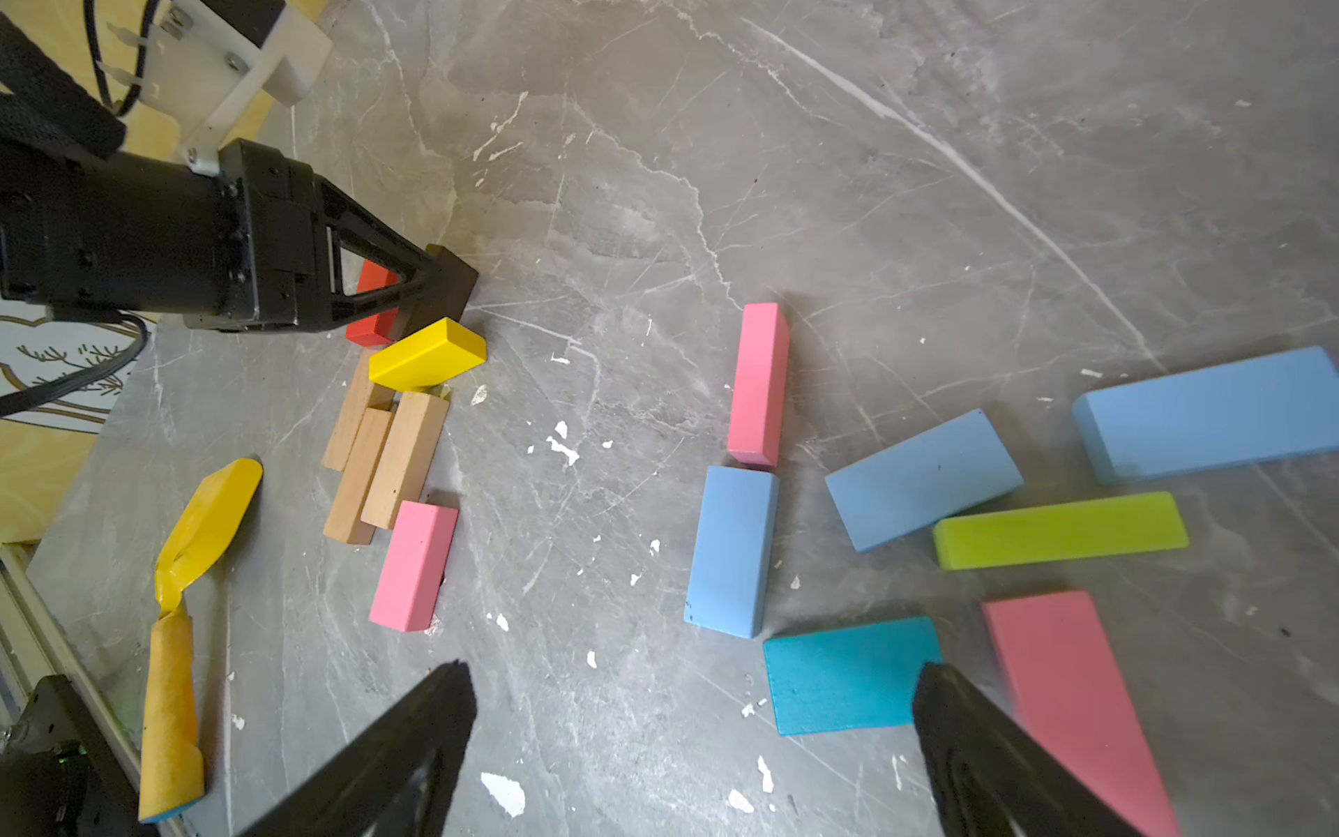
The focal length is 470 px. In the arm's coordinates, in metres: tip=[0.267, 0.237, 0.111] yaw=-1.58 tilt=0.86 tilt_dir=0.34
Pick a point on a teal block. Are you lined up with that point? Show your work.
Teal block: pixel (849, 674)
Going straight down, the gripper lands at: (774, 648)
Error right in the picture: about 0.025 m
Error up in the picture: about -0.007 m
Picture right, in the arm's axes = (cos(yaw), sin(yaw)) = (cos(-1.58), sin(-1.58)) = (-0.009, -1.000)
Picture up, in the arm's axes = (-sin(yaw), cos(yaw)) = (1.000, -0.009)
Move = error right * picture right + error up * picture up = 0.025 * (-0.009, -1.000) + (-0.007) * (1.000, -0.009) = (-0.007, -0.025) m
Target = tip + move = (0.267, 0.237) + (-0.007, -0.025) = (0.260, 0.212) m
Length of the move = sqrt((-0.007)^2 + (-0.025)^2) = 0.026 m
Lined up (within 0.02 m)? 0.026 >= 0.02, so no
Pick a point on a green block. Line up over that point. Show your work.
Green block: pixel (1058, 528)
Going straight down, the gripper lands at: (774, 648)
Error right in the picture: about 0.091 m
Error up in the picture: about 0.035 m
Picture right, in the arm's axes = (cos(yaw), sin(yaw)) = (cos(-1.58), sin(-1.58)) = (-0.009, -1.000)
Picture up, in the arm's axes = (-sin(yaw), cos(yaw)) = (1.000, -0.009)
Move = error right * picture right + error up * picture up = 0.091 * (-0.009, -1.000) + 0.035 * (1.000, -0.009) = (0.034, -0.091) m
Target = tip + move = (0.267, 0.237) + (0.034, -0.091) = (0.301, 0.146) m
Length of the move = sqrt(0.034^2 + (-0.091)^2) = 0.097 m
Already lined up (within 0.02 m)? 0.097 >= 0.02, so no
